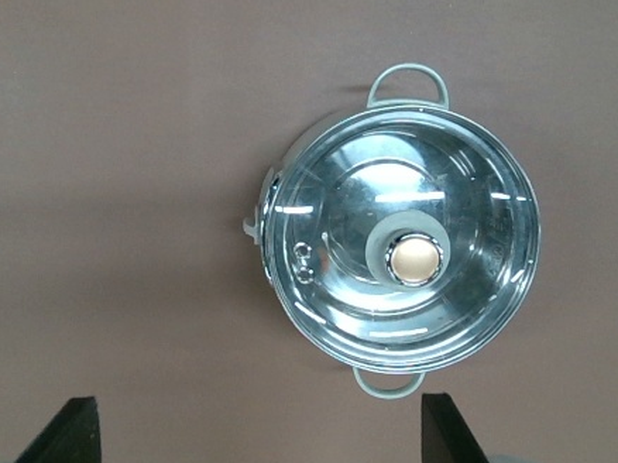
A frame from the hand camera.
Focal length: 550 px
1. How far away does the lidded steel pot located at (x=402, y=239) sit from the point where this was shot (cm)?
about 43.1 cm
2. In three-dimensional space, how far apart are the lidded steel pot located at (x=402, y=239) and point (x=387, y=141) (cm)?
about 16.3 cm
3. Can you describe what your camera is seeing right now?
I see a pot with a clear lid and a round knob, viewed from above on a plain brownish surface, with dark gripper fingers at the bottom edge.
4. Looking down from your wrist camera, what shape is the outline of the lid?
The lid is round.
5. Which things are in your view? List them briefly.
A pot with a see-through lid, a plain brownish surface and two dark gripper fingertips.
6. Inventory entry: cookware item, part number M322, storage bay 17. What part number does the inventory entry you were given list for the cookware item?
Part number M322.
